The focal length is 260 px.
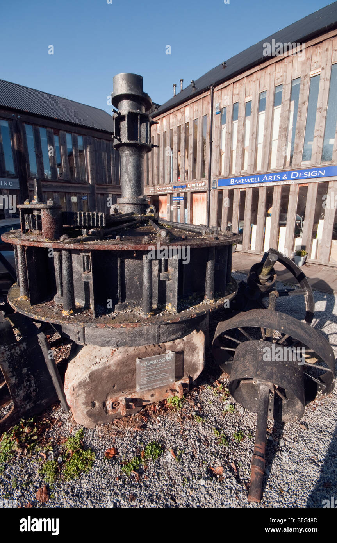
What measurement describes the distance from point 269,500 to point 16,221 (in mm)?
11609

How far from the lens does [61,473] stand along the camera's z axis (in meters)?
3.09

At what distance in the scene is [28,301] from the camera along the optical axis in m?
4.26

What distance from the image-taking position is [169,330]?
3.94 meters

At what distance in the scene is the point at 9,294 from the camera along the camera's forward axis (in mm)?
4715

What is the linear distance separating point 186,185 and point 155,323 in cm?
1670

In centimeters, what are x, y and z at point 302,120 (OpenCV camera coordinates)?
(607, -684, 1195)

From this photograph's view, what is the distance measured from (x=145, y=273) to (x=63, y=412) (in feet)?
8.16

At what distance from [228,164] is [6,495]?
53.5 feet

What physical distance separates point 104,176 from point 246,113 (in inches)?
585

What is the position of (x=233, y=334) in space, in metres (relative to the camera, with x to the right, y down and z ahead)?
(1.36, 1.31, 5.50)

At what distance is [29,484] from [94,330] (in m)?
1.83

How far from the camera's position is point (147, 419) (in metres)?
3.85

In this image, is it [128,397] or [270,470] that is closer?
[270,470]

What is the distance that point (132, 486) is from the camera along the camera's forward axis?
2957 mm

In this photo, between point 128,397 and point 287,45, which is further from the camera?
point 287,45

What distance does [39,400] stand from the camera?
3906mm

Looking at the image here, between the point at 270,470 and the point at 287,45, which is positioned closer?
the point at 270,470

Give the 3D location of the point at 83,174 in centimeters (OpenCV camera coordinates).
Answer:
(-766, -881, 2380)

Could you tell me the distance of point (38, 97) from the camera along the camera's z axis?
22.7m

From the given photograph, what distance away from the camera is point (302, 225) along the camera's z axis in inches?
500
